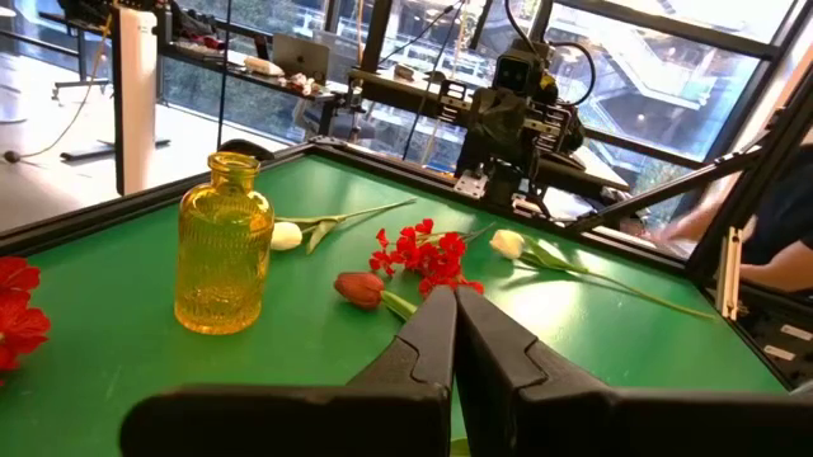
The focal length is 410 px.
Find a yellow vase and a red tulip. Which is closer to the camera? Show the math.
Yellow vase: pixel (226, 213), depth ~ 28.1 cm
Red tulip: pixel (360, 286), depth ~ 37.9 cm
Compare the depths: 28.1 < 37.9
Answer: yellow vase
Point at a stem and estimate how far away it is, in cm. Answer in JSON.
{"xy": [639, 292], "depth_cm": 61.0}
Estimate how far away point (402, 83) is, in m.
1.09
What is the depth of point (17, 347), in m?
0.23
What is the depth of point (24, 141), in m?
2.79
